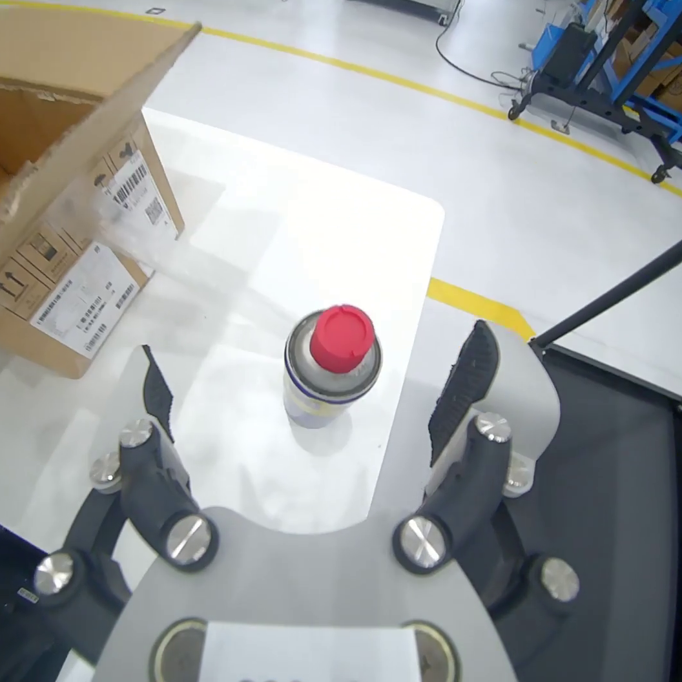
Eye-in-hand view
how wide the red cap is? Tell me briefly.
3.1 cm
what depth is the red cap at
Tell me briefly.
Roughly 17.0 cm.
